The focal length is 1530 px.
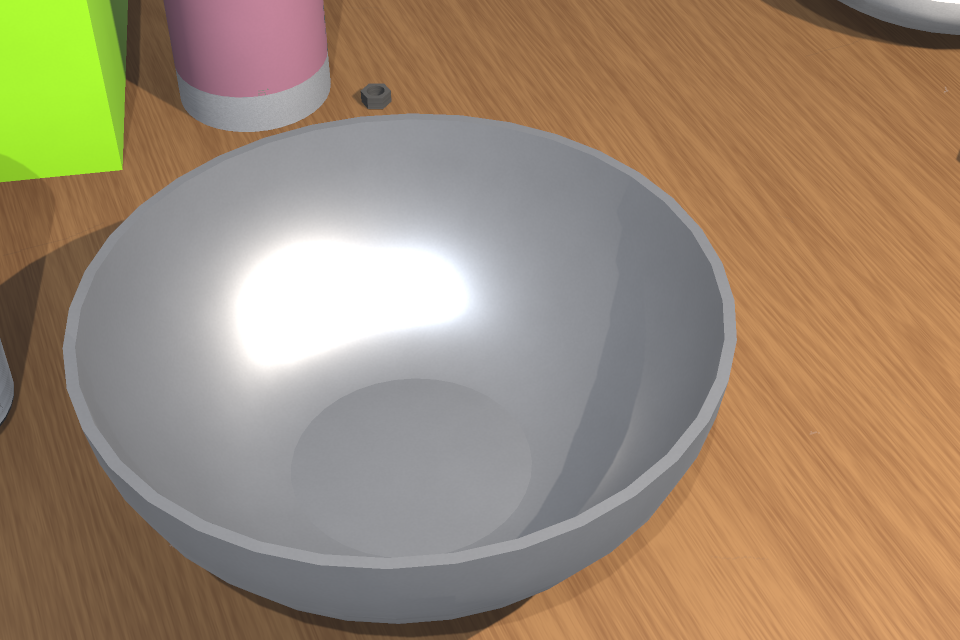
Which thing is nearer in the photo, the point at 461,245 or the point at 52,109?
the point at 461,245

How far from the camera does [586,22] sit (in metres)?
0.603

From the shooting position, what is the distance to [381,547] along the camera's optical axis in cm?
40.4

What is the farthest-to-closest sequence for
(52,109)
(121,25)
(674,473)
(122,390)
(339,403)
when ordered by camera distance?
(121,25)
(52,109)
(339,403)
(122,390)
(674,473)

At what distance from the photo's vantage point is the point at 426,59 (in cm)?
58.5

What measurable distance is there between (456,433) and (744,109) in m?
0.194

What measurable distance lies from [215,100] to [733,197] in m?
0.186

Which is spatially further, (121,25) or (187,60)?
(121,25)

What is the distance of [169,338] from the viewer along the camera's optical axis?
0.425 metres

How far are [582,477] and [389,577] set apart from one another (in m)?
0.102

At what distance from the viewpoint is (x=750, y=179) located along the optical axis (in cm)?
52.6

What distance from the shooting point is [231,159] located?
1.422ft

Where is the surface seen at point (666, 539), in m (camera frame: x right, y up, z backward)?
(0.050, -0.059, -0.410)

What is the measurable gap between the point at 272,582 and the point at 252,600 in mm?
63

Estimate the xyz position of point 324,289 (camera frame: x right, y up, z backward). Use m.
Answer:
(-0.046, 0.009, -0.457)

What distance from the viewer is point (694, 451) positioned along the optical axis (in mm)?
357

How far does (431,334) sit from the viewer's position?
1.505 ft

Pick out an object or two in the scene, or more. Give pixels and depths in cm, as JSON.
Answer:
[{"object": "bowl", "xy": [401, 362], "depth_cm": 45.4}]
